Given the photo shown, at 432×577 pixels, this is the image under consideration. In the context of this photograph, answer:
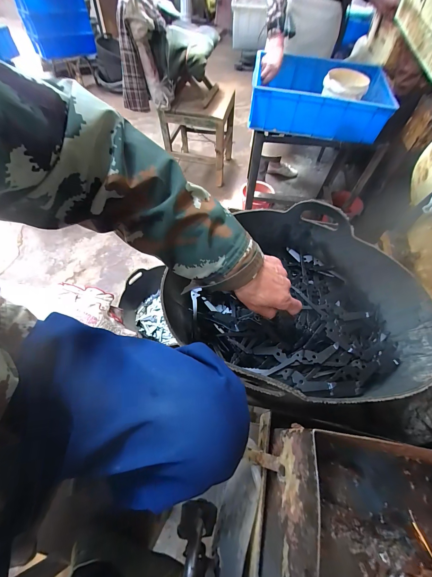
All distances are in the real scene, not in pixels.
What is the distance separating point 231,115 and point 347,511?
7.166 ft

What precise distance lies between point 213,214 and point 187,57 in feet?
4.869

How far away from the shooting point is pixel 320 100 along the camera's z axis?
0.918 meters

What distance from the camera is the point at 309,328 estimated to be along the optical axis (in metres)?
0.439

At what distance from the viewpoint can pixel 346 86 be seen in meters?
0.928

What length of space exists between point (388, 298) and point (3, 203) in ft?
1.931

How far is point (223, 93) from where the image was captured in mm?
1617

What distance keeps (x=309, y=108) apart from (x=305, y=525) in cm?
117.9

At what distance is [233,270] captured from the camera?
1.077 ft

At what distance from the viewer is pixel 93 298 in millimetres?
525

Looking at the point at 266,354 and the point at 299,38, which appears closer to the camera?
the point at 266,354

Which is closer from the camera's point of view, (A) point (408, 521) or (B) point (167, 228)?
(B) point (167, 228)

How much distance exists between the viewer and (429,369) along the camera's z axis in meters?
0.369

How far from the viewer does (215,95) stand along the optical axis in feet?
5.272

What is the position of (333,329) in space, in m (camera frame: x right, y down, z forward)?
(0.206, 0.071, 0.434)

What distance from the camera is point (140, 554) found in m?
0.492

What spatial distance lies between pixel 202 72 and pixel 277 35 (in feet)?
1.736

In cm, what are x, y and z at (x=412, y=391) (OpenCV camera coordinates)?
(26.7, 14.0, 33.7)

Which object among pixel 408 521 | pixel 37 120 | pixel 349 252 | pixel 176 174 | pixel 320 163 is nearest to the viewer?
pixel 37 120

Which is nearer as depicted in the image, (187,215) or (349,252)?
(187,215)

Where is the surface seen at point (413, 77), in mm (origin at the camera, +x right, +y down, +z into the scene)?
(861, -918, 1080)

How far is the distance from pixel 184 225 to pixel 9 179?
0.161 meters

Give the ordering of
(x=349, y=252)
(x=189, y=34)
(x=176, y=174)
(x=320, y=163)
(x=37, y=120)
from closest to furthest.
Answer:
(x=37, y=120) → (x=176, y=174) → (x=349, y=252) → (x=189, y=34) → (x=320, y=163)
